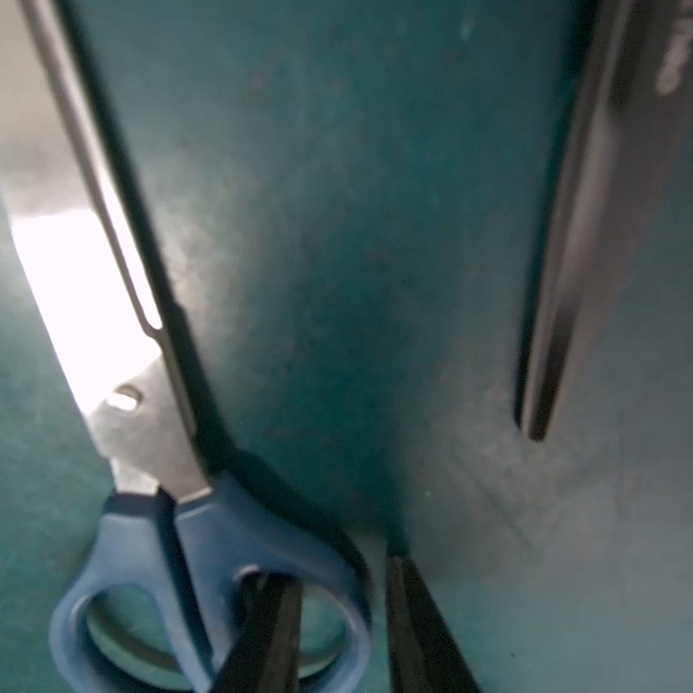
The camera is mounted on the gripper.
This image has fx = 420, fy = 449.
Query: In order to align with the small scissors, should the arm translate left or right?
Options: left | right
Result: left
